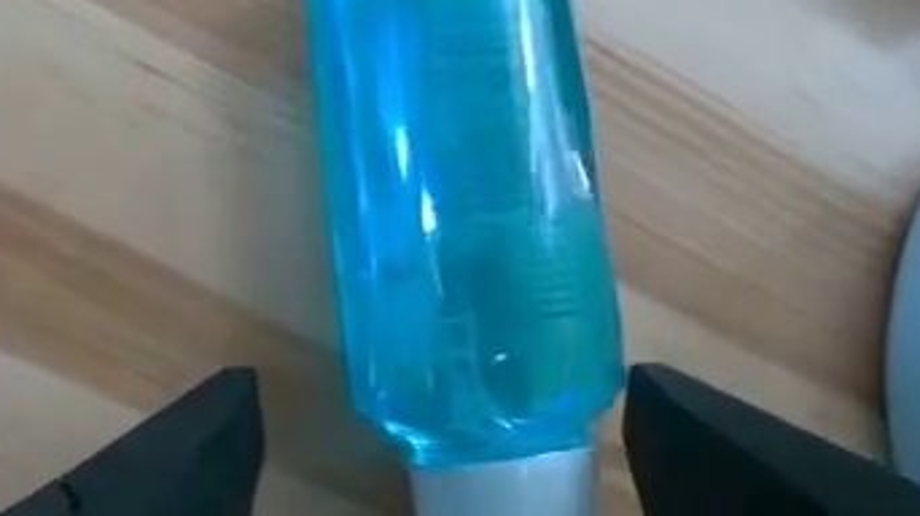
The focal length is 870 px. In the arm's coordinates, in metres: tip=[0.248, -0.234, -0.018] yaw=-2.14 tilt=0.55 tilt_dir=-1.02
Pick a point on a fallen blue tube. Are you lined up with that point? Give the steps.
Fallen blue tube: at (466, 205)
Where the gripper would land: (457, 393)
Offset right in the image ≈ -0.008 m
Offset up in the image ≈ 0.018 m
Image right, in the arm's axes = (cos(yaw), sin(yaw)) = (cos(-2.14), sin(-2.14)) = (-0.539, -0.842)
Image up, in the arm's axes = (-sin(yaw), cos(yaw)) = (0.842, -0.539)
Move = offset right × image right + offset up × image up = -0.008 × (-0.539, -0.842) + 0.018 × (0.842, -0.539) = (0.019, -0.003) m
Goal = tip + move = (0.248, -0.234) + (0.019, -0.003) = (0.267, -0.237) m
Length of the move = √(0.019² + (-0.003)²) = 0.019 m
Lined up (within 0.02 m)? 0.019 < 0.02, so yes
